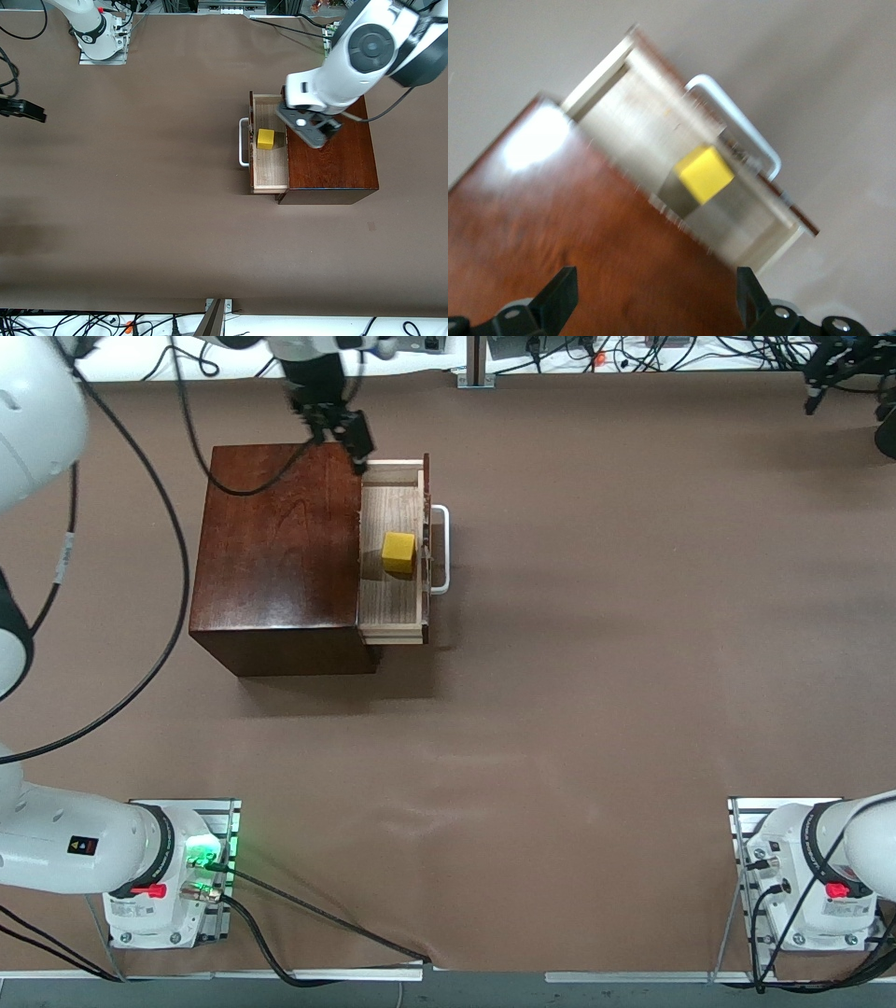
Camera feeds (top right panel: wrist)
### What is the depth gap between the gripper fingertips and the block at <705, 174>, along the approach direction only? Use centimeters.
16.6 cm

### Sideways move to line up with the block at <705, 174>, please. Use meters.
0.047 m to the right

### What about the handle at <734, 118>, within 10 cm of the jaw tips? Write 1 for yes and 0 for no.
0

